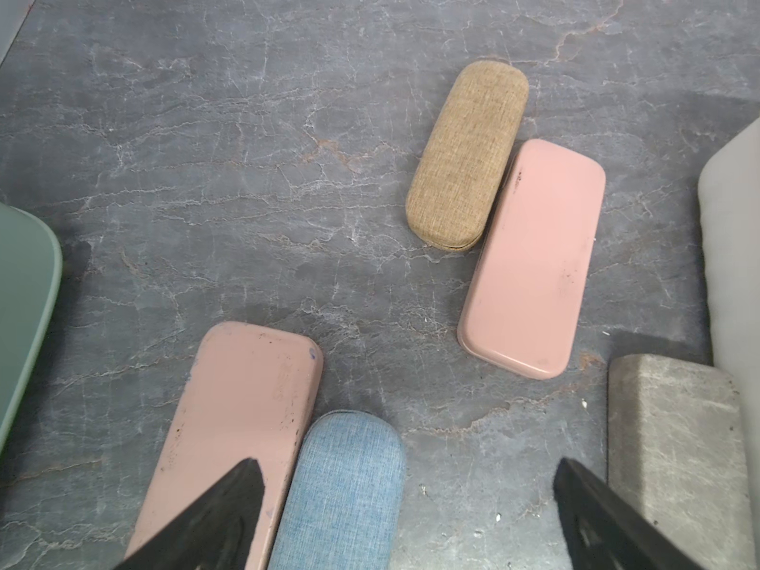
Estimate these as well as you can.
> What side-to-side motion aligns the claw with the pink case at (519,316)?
Roughly 7.0 centimeters right.
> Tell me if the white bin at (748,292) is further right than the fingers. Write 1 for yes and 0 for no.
1
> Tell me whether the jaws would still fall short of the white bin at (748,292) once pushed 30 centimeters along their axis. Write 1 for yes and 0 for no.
0
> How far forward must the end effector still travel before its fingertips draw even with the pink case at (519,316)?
11.4 centimeters along the approach axis.
